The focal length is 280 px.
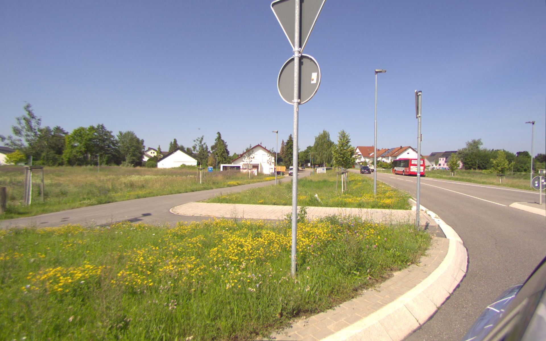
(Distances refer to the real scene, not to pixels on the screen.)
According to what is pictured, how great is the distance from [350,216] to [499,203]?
907 centimetres

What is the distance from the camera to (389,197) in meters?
13.3

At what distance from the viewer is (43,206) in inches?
465

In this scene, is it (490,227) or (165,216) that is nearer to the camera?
(490,227)

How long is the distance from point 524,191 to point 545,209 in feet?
34.3

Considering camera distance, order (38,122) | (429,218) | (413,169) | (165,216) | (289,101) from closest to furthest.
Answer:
(289,101) < (429,218) < (165,216) < (38,122) < (413,169)

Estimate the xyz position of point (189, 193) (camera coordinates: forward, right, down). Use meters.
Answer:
(18.00, -5.12, 1.61)

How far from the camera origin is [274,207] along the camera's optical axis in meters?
11.4

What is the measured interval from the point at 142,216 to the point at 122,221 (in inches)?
26.7

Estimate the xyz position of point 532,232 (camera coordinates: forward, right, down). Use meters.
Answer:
(7.13, 6.65, 1.58)

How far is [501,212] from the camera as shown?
10417mm

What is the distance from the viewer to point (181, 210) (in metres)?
11.0

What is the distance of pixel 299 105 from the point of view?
129 inches

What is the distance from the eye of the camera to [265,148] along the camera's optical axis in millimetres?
79150

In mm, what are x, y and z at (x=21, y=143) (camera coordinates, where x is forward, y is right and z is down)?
(11974, -10525, -952)

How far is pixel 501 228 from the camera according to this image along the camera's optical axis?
7.53 meters

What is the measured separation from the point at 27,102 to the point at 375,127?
53.9ft

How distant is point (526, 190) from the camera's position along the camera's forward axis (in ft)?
62.9

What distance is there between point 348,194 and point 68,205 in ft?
41.4

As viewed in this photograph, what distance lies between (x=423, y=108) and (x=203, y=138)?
886 inches

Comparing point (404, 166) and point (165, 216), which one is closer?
point (165, 216)

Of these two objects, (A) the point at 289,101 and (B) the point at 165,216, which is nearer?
(A) the point at 289,101

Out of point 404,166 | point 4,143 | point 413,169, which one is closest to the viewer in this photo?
point 4,143
